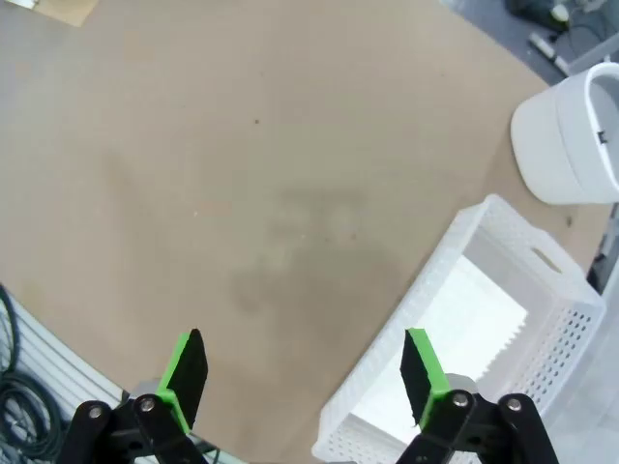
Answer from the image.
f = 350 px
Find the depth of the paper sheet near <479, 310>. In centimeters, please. The paper sheet near <479, 310> sits about 35.5 centimeters away.
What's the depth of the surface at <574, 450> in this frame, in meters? Approximately 0.872 meters.
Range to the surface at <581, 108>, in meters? About 0.220 meters.
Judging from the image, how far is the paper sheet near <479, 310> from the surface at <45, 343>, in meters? About 0.687 meters apart.
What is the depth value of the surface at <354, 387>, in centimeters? 32.0 centimeters.
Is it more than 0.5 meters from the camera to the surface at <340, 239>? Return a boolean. false
